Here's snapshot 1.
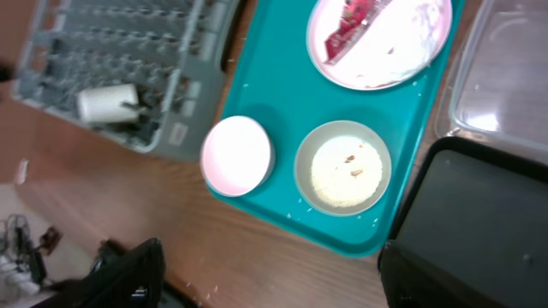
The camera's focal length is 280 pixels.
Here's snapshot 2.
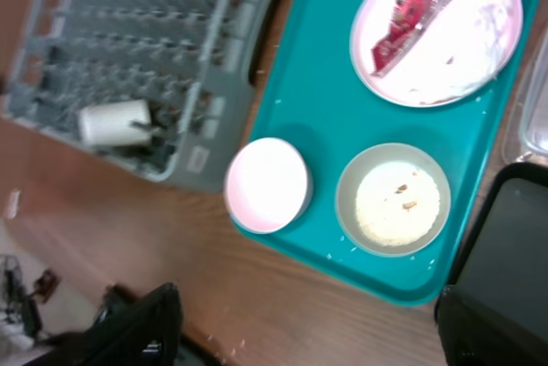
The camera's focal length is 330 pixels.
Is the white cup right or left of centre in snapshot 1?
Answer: left
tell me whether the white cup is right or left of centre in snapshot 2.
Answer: left
